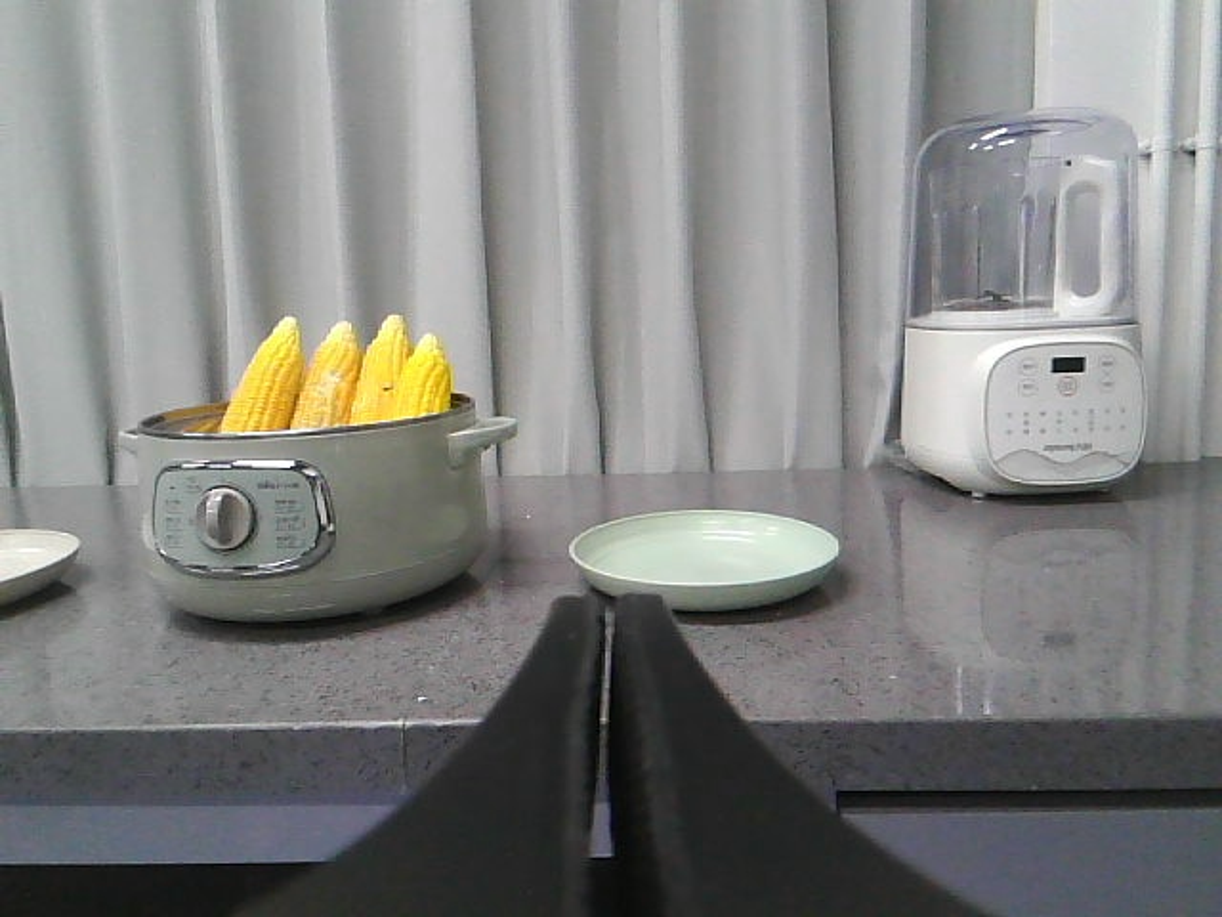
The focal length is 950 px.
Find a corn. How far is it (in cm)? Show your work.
Location: (264, 396)
Edge pixels: (248, 370), (297, 395)
Apparent size = sqrt((297 - 248)^2 + (395 - 370)^2) = 55 px
Physical size: about 4.2 cm
Depth = focal length * physical size / apparent size = 950 * 4.2 / 55 = 72.5 cm
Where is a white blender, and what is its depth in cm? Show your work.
Location: (1024, 381)
Edge pixels: (1012, 116), (1025, 491)
Apparent size = sqrt((1025 - 1012)^2 + (491 - 116)^2) = 375 px
Physical size: about 35.2 cm
Depth = focal length * physical size / apparent size = 950 * 35.2 / 375 = 89.2 cm
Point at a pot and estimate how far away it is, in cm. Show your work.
Location: (337, 520)
Edge pixels: (141, 516), (484, 502)
Apparent size = sqrt((484 - 141)^2 + (516 - 502)^2) = 343 px
Physical size: about 22.7 cm
Depth = focal length * physical size / apparent size = 950 * 22.7 / 343 = 62.9 cm
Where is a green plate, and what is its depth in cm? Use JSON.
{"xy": [707, 558], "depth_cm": 73.6}
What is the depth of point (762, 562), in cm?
71.6
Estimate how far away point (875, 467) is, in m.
1.10
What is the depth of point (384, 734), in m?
0.50
